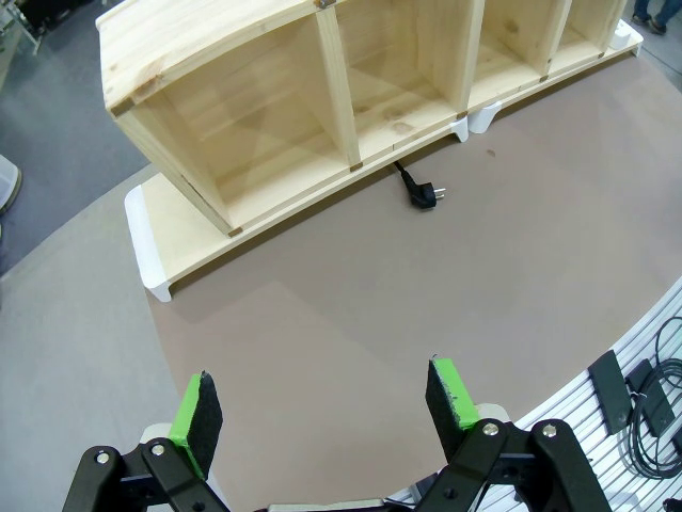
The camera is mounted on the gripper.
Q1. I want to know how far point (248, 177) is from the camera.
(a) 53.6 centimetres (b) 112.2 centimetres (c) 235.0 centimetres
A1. a

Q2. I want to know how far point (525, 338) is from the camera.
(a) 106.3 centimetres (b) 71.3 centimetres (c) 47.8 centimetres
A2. c

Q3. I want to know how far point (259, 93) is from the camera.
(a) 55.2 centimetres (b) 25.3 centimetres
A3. a

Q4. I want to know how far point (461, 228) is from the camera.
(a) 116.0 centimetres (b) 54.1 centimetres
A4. b

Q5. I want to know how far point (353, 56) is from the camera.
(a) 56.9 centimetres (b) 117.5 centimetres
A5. a

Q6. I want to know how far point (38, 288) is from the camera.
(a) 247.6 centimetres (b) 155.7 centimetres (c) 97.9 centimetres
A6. b

